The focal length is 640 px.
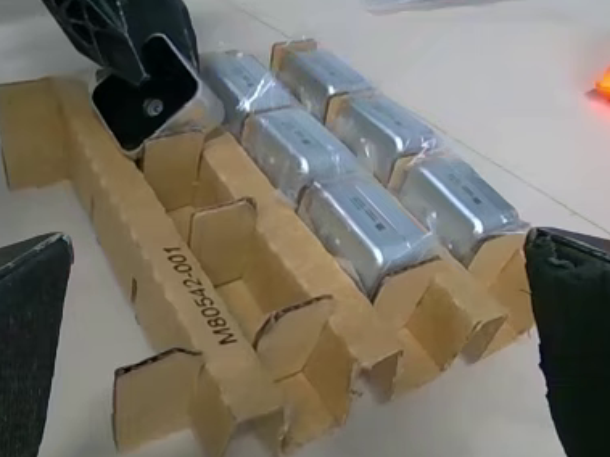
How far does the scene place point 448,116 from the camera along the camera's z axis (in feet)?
1.280

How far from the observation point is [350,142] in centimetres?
28.4

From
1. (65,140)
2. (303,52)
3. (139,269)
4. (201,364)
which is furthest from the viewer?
(303,52)

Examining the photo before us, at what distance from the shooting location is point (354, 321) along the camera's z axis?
0.208m

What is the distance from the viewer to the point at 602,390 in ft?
0.269

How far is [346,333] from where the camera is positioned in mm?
205

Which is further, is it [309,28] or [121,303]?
[309,28]

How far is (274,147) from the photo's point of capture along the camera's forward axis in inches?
9.91

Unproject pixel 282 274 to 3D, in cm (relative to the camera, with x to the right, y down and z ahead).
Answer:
(-0.8, 1.6, 22.6)

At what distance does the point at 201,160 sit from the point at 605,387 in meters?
0.195

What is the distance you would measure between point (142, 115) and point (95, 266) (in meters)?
0.064

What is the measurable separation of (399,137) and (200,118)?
0.085m

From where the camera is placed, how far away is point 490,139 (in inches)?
15.00

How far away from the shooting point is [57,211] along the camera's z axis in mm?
267

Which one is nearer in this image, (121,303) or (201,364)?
(201,364)

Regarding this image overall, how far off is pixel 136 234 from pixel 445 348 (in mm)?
116

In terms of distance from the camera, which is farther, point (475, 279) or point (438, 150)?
point (438, 150)

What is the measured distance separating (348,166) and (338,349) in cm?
7.6

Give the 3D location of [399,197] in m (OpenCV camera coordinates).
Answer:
(0.038, -0.013, 0.262)

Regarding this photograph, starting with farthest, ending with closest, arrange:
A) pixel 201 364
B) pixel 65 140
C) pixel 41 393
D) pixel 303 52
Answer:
pixel 303 52 → pixel 65 140 → pixel 201 364 → pixel 41 393

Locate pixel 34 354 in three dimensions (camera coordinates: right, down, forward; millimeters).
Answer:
(-36, 17, 83)

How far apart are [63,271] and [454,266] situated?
0.534 feet

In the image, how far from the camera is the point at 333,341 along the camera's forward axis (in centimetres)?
20.5
